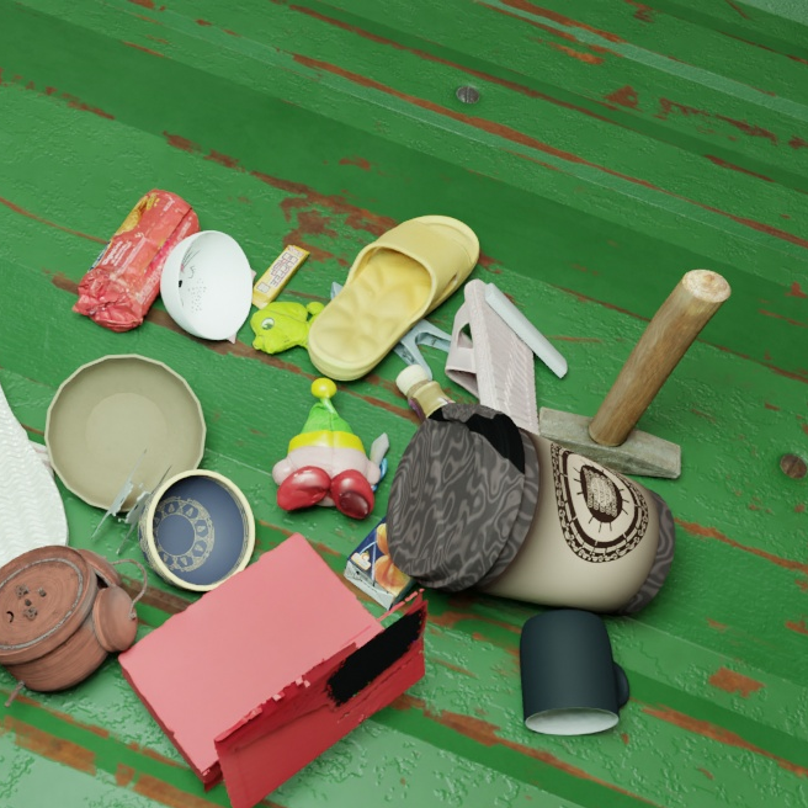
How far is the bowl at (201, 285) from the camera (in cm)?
120.6
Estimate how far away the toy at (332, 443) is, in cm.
112.9
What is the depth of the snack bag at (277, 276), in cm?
126.8
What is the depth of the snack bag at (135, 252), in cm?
122.0
